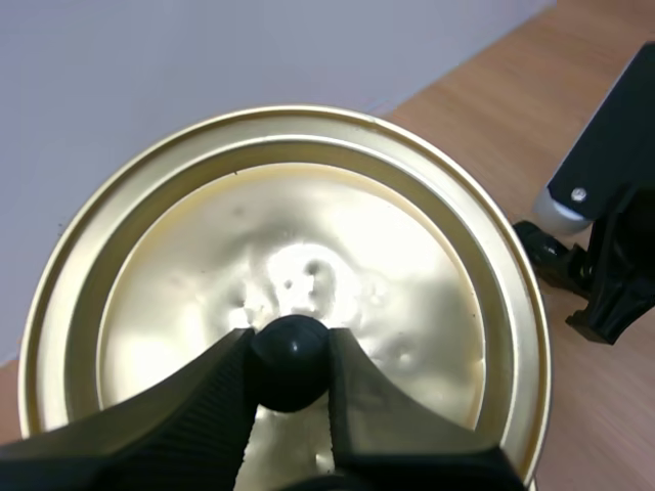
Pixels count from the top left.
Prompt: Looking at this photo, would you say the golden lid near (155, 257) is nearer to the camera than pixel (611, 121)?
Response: Yes.

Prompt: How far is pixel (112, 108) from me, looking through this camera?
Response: 29.2 centimetres.

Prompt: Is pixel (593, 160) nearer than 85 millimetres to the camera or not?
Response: No.

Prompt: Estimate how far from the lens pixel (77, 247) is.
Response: 15.0 centimetres.

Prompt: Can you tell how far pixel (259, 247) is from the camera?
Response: 16.4 centimetres.

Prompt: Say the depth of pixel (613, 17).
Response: 50.8 centimetres.

